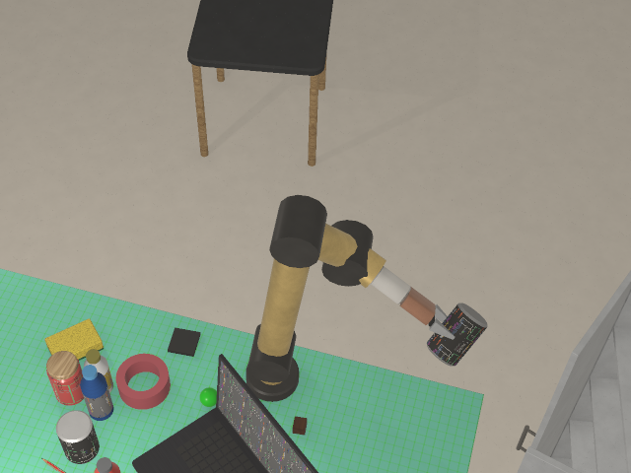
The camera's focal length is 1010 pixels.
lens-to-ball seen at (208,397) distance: 2.20 metres.
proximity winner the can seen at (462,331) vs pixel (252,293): The can seen at (462,331).
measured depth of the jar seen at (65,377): 2.13 metres.
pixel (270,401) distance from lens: 2.23 metres.
